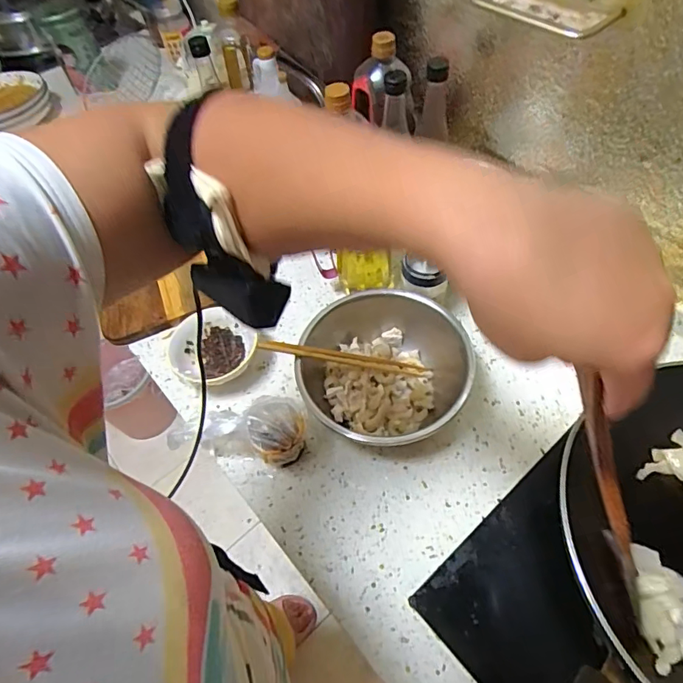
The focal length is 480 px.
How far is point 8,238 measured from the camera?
20.5cm

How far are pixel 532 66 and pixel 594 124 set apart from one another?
115mm

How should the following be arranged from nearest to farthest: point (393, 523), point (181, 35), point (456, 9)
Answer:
point (393, 523) < point (456, 9) < point (181, 35)

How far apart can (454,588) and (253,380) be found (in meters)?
0.365

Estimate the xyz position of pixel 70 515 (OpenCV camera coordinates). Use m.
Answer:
(-0.122, 0.079, 0.216)

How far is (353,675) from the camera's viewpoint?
44.12 inches

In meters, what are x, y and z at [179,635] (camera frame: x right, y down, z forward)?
(-0.078, 0.141, 0.231)

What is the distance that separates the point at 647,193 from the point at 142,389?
119.1cm

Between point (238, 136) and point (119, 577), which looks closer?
point (119, 577)

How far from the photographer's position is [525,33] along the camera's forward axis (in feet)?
2.001

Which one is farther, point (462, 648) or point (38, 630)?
point (462, 648)

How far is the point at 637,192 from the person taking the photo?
2.018 feet

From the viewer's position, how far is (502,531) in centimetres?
53.7

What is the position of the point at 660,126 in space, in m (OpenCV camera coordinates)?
(0.365, -0.246, 0.549)

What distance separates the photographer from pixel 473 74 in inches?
28.58

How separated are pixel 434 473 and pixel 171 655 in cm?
41.7

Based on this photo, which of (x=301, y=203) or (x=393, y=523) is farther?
(x=393, y=523)

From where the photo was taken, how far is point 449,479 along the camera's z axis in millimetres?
588

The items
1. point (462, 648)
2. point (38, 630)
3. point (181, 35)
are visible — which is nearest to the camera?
point (38, 630)

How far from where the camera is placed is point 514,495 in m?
0.556

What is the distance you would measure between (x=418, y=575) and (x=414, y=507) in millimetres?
74

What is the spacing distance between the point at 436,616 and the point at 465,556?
0.069 metres

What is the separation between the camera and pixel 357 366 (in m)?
0.631
